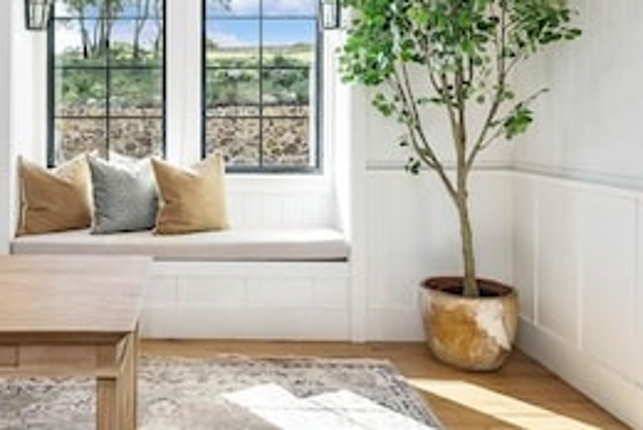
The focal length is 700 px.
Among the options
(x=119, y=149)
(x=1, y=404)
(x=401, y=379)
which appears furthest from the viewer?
(x=119, y=149)

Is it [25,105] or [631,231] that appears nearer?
[631,231]

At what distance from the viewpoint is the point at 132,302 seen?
188 centimetres

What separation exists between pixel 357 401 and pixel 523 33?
1.91m

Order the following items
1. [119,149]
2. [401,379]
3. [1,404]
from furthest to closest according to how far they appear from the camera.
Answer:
[119,149] > [401,379] > [1,404]

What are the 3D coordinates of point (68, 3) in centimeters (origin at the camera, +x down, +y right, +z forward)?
(-136, -163, 419)

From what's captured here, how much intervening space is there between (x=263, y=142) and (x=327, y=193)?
1.70 feet

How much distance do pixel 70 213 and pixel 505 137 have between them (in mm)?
2367

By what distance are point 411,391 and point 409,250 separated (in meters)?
0.88

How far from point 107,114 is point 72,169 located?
1.75 feet

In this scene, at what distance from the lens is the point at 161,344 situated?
12.2 ft

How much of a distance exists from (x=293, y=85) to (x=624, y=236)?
84.7 inches

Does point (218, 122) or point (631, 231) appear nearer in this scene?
point (631, 231)

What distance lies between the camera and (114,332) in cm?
164

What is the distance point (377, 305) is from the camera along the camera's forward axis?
3999 mm

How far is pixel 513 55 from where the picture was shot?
3.54 metres

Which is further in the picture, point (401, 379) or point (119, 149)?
point (119, 149)

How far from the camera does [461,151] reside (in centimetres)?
355

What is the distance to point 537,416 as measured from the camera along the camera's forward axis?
3.19 metres

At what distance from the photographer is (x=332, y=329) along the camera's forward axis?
156 inches

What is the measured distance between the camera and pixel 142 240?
3758mm

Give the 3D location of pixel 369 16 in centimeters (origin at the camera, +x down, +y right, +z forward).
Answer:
(-93, 21, 327)

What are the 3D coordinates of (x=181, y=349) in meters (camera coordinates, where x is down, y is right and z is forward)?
(0.68, -0.73, 3.65)
